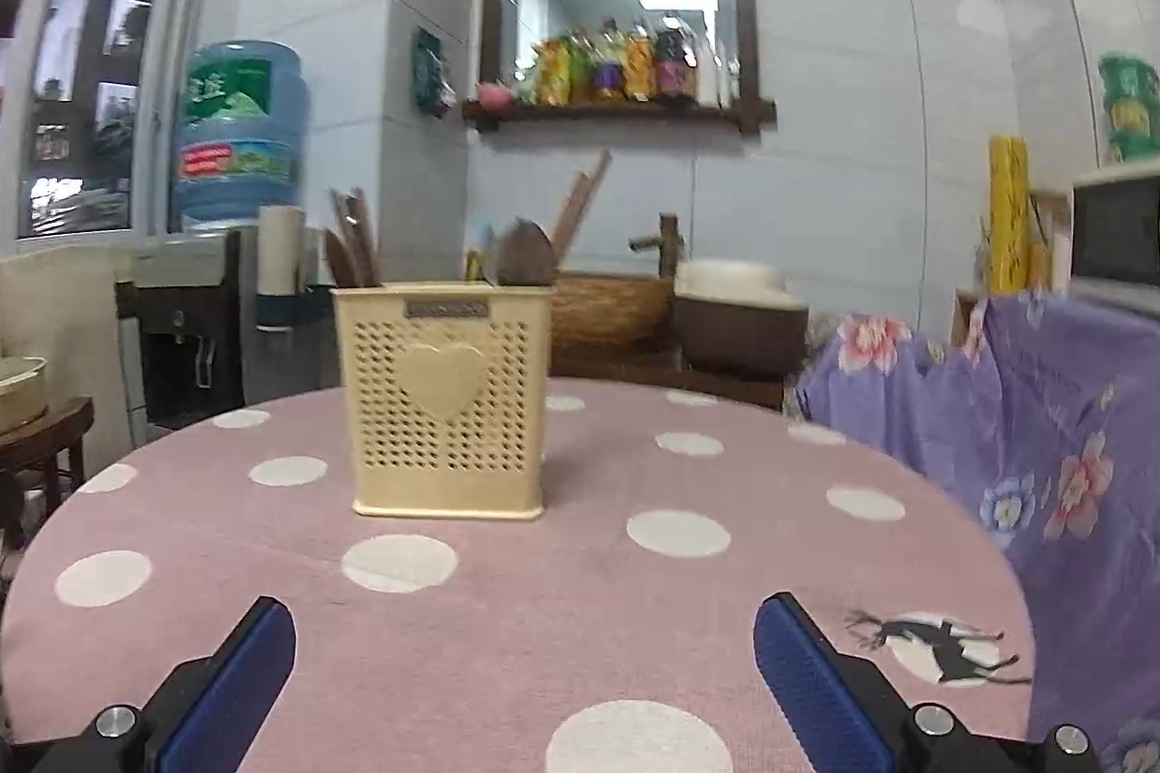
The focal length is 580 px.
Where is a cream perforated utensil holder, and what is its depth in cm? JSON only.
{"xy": [442, 366], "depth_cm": 35.7}
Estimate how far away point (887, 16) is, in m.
0.92
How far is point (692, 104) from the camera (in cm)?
110.2
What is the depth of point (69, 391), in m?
0.90
